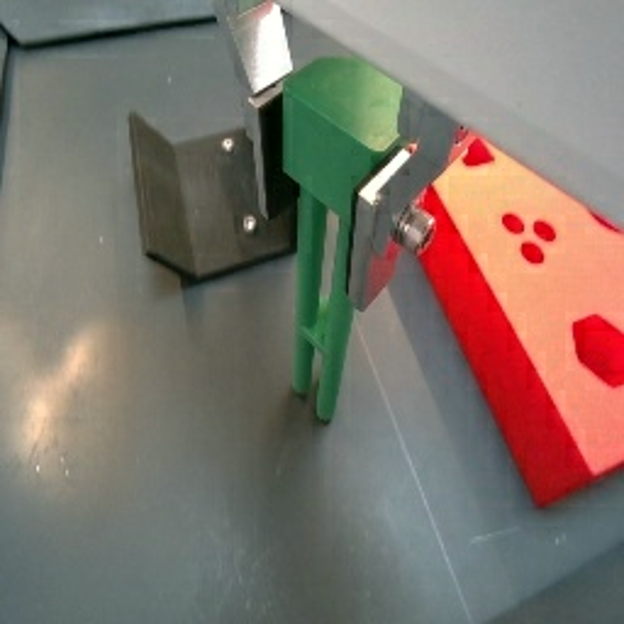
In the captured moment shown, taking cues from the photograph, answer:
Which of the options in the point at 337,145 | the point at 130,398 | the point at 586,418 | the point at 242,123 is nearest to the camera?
the point at 337,145

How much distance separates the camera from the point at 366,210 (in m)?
0.110

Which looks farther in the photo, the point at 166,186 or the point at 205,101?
the point at 205,101

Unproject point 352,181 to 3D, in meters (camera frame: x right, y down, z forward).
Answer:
(0.016, -0.032, 0.125)

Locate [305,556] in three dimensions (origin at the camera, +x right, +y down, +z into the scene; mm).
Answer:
(0, 98, 202)

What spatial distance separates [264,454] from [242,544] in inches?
1.52

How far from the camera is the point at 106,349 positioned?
0.823 ft

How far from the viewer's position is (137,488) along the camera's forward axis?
214 millimetres

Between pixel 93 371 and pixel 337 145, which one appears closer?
pixel 337 145

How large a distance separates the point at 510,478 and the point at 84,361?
0.272 meters

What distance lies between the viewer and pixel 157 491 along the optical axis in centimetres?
21.4

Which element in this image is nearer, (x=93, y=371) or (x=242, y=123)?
(x=93, y=371)

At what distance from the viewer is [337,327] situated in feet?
0.597

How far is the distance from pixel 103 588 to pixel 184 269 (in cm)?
14.8

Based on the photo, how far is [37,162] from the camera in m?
0.328

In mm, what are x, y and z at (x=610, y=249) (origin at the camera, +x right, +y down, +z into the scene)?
(195, -30, 241)

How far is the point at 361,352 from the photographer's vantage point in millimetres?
258

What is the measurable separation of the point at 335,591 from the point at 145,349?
16.2 centimetres

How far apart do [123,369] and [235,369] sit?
7.3 cm

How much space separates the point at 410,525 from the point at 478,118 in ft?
0.613

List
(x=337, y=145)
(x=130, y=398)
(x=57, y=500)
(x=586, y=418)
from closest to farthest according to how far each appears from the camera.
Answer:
1. (x=337, y=145)
2. (x=586, y=418)
3. (x=57, y=500)
4. (x=130, y=398)

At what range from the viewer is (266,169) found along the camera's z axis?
0.477 feet

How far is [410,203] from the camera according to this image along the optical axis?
0.374 feet
